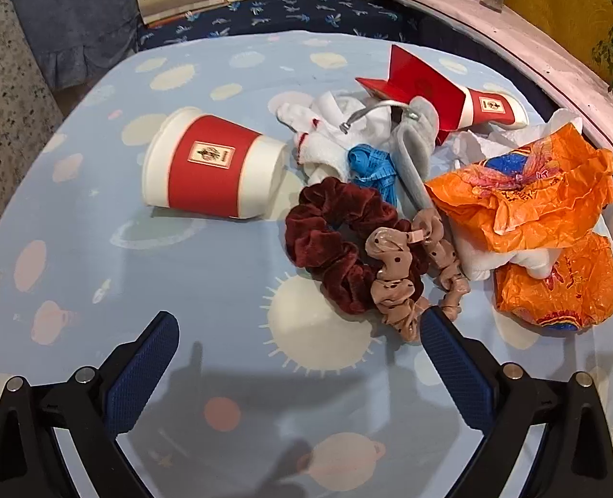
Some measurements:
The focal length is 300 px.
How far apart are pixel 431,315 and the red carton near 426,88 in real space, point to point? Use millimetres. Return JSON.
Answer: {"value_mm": 211}
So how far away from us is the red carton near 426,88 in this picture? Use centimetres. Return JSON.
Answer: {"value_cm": 21.8}
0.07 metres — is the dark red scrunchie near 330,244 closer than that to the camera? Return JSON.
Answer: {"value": false}
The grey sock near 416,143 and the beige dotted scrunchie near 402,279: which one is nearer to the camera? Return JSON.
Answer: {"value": "beige dotted scrunchie"}
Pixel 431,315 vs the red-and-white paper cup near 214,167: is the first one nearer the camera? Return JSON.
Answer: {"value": true}
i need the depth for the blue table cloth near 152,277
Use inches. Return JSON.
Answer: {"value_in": 6.6}
